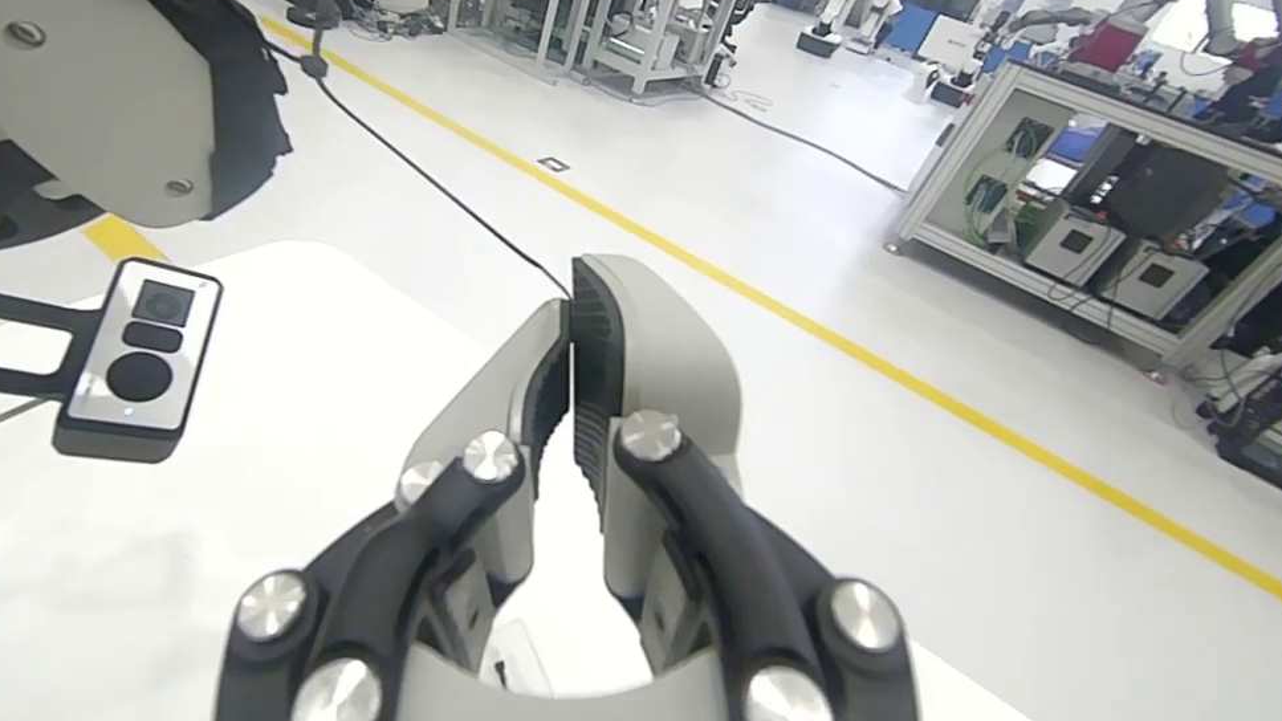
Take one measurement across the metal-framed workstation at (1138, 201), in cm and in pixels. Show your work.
Physical size ≈ 86.3 cm
Edges: (1089, 322), (1174, 116)
Size in pixels = √((1174 − 1089)² + (322 − 116)²) = 223 px
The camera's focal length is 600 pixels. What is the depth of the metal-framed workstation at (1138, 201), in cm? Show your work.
Distance = focal length × physical size / size in pixels = 600 × 86.3 / 223 = 232.2 cm
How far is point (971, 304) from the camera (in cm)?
262.6
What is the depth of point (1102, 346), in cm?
262.8
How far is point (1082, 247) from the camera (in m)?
2.521
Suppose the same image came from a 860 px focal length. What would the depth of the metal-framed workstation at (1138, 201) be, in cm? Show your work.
Distance = focal length × physical size / size in pixels = 860 × 86.3 / 223 = 332.8 cm
